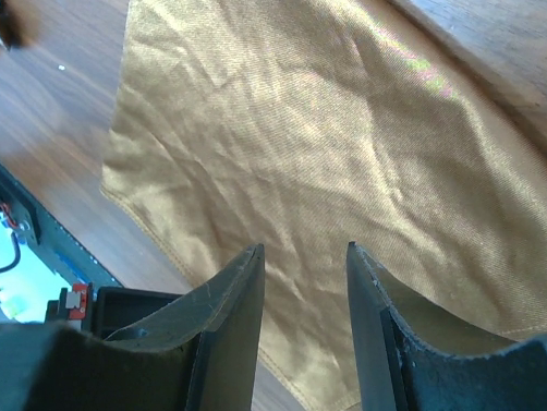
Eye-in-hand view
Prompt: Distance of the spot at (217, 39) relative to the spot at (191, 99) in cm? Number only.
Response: 4.5

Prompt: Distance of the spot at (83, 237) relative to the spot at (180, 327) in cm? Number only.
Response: 45.1

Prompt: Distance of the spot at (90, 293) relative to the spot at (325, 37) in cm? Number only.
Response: 18.4

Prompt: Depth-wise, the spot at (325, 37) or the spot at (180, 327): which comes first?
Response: spot at (180, 327)

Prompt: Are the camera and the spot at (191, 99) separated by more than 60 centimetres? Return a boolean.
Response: False

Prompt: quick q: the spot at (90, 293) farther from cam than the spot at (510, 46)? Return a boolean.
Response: True

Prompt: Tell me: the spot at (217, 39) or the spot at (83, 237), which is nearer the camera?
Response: spot at (217, 39)

